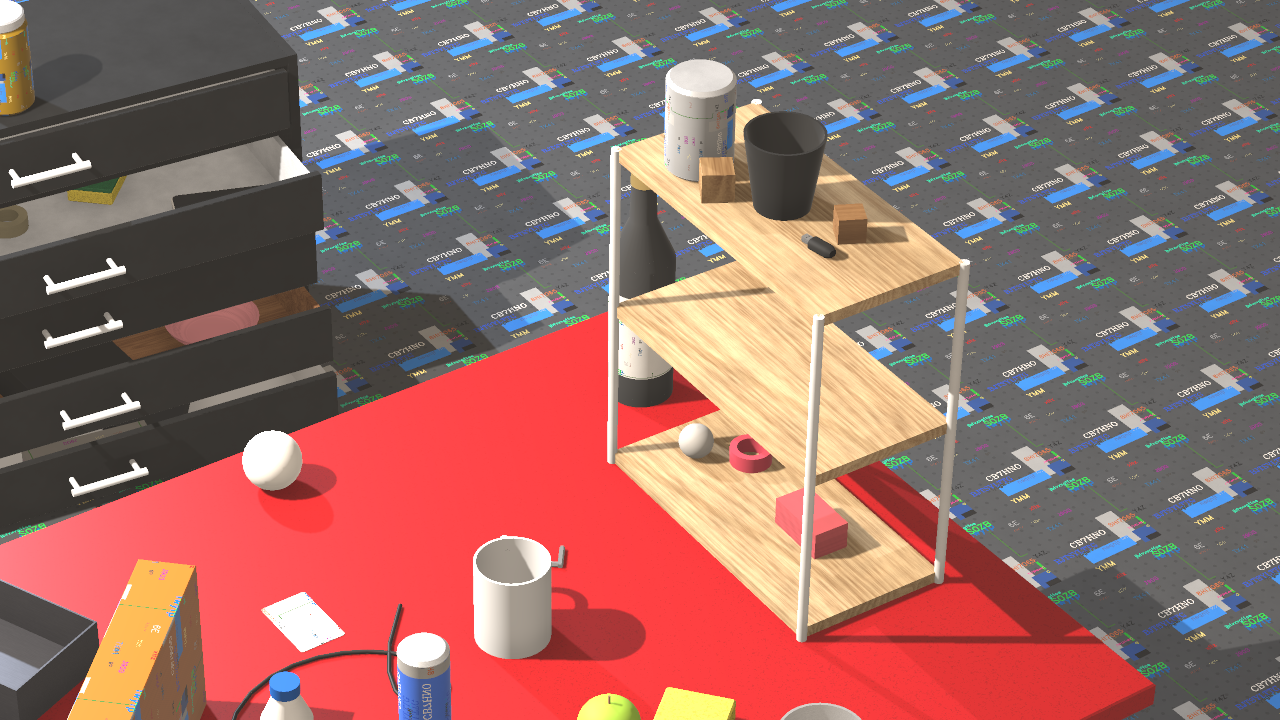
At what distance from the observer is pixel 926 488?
492.6 cm

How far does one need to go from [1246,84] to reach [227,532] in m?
2.554

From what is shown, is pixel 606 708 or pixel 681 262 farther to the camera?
pixel 681 262

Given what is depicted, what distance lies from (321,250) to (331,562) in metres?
1.638

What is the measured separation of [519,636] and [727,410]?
0.323 metres

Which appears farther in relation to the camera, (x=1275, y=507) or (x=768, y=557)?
(x=1275, y=507)

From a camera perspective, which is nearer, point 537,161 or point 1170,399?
point 1170,399

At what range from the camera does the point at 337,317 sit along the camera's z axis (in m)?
5.247

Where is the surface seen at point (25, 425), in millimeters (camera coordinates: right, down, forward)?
(-833, 89, 4740)

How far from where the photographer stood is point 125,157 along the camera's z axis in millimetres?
4731

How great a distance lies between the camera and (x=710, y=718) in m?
3.564

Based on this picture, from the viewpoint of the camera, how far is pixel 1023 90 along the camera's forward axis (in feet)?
19.066

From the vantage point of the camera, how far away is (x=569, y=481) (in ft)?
12.905

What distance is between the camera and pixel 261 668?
3.664 metres

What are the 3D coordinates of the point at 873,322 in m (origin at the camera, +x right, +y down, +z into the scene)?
(0.351, -0.056, 5.257)

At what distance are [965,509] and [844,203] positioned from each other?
4.337 ft

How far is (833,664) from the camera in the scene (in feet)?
12.083
